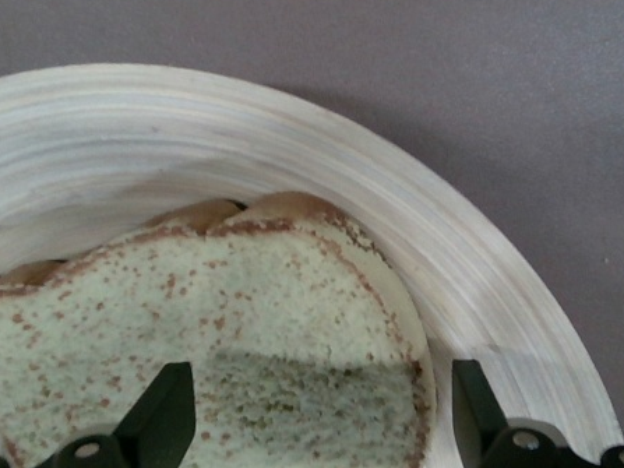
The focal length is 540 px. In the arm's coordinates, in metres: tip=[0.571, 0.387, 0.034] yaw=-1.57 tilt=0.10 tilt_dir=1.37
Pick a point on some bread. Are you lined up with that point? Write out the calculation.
Bread: at (187, 320)
Where the gripper would land: (322, 379)
Gap right in the image ≈ -0.037 m
Gap up in the image ≈ 0.021 m
Image right, in the arm's axes = (cos(yaw), sin(yaw)) = (cos(-1.57), sin(-1.57)) = (0.001, -1.000)
Image up, in the arm's axes = (-sin(yaw), cos(yaw)) = (1.000, 0.001)
Move = gap right * image right + gap up * image up = -0.037 * (0.001, -1.000) + 0.021 * (1.000, 0.001) = (0.021, 0.037) m
Target = tip + move = (0.571, 0.387) + (0.021, 0.037) = (0.592, 0.424) m
Length of the move = sqrt(0.021^2 + 0.037^2) = 0.043 m
Lined up (within 0.02 m)? 0.043 >= 0.02, so no
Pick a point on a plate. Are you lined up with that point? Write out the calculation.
Plate: at (117, 125)
Where the gripper would land: (322, 379)
Gap right in the image ≈ -0.054 m
Gap up in the image ≈ 0.077 m
Image right, in the arm's axes = (cos(yaw), sin(yaw)) = (cos(-1.57), sin(-1.57)) = (0.001, -1.000)
Image up, in the arm's axes = (-sin(yaw), cos(yaw)) = (1.000, 0.001)
Move = gap right * image right + gap up * image up = -0.054 * (0.001, -1.000) + 0.077 * (1.000, 0.001) = (0.077, 0.054) m
Target = tip + move = (0.571, 0.387) + (0.077, 0.054) = (0.648, 0.441) m
Length of the move = sqrt(0.077^2 + 0.054^2) = 0.094 m
Lined up (within 0.02 m)? 0.094 >= 0.02, so no
